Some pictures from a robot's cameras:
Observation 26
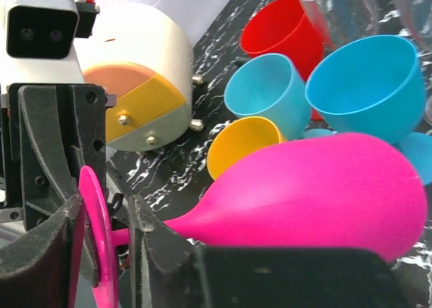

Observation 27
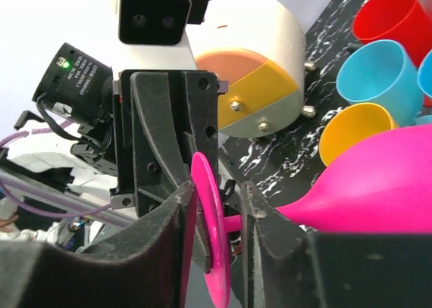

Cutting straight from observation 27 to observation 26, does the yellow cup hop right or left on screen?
left
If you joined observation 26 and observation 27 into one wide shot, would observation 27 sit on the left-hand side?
yes
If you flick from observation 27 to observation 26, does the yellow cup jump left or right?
left
